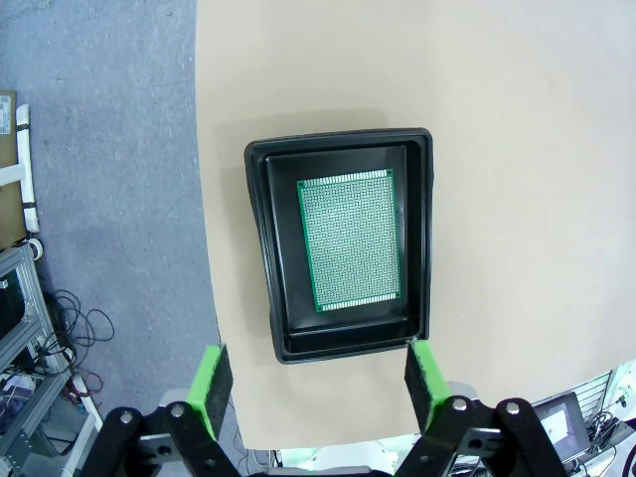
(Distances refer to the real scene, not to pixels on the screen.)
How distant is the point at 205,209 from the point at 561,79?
367 millimetres

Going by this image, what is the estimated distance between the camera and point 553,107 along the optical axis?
0.931ft

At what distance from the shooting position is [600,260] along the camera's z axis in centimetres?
34.8

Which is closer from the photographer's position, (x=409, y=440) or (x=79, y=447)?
(x=409, y=440)

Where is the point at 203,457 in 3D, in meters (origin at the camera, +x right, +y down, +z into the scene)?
(-0.032, 0.059, 0.083)

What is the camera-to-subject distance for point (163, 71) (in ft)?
3.24

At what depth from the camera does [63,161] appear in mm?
1022

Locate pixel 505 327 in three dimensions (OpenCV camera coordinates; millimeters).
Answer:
(210, 94, 356)

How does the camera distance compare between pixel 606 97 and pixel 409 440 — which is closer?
pixel 606 97

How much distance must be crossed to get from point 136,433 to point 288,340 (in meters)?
0.23

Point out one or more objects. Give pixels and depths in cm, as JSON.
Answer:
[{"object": "tray", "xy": [272, 258], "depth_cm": 27.2}]

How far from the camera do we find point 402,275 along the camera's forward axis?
1.031 feet

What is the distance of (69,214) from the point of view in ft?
3.55

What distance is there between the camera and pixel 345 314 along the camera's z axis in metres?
0.32

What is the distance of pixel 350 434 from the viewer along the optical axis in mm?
378

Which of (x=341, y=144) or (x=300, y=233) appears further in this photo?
(x=300, y=233)

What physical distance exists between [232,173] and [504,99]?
0.821 feet

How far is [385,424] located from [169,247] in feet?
3.32
